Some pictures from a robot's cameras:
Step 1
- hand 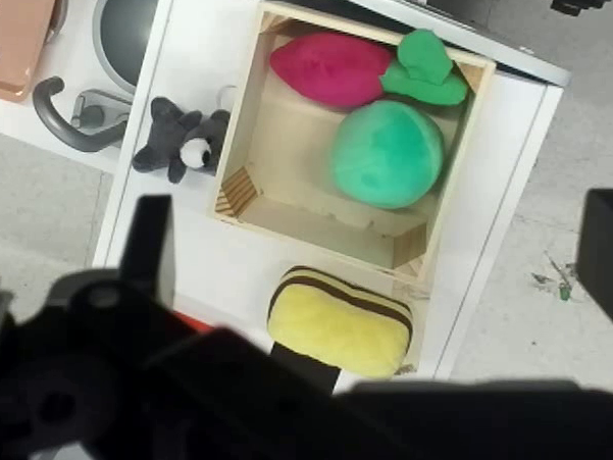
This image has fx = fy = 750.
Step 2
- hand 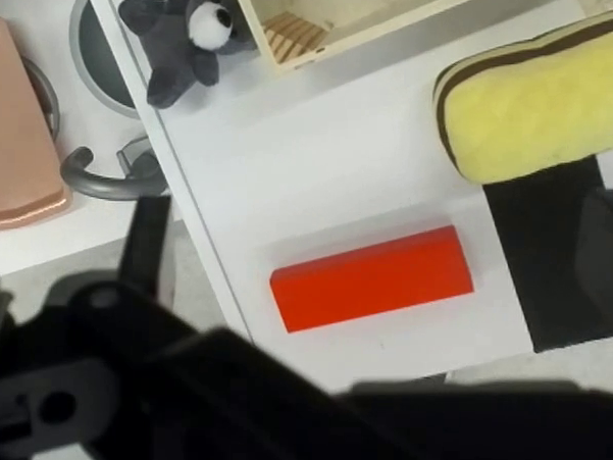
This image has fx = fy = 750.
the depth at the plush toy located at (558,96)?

279 millimetres.

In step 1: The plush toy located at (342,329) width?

52 millimetres.

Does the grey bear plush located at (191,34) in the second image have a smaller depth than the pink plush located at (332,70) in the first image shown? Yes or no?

Yes.

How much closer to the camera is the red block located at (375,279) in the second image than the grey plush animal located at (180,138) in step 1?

132 millimetres.

